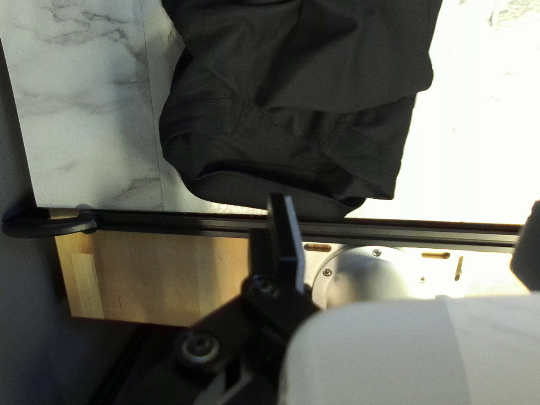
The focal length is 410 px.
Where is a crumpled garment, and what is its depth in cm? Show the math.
Position in the image: (300, 97)
Edges: (163, 110), (412, 110)
Size in pixels = 412 - 163 = 249 px
Actual size ≈ 21.5 cm
Depth = focal length * actual size / size in pixels = 410 * 21.5 / 249 = 35.4 cm
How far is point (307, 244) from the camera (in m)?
0.43
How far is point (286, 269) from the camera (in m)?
0.11
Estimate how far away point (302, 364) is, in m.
0.07
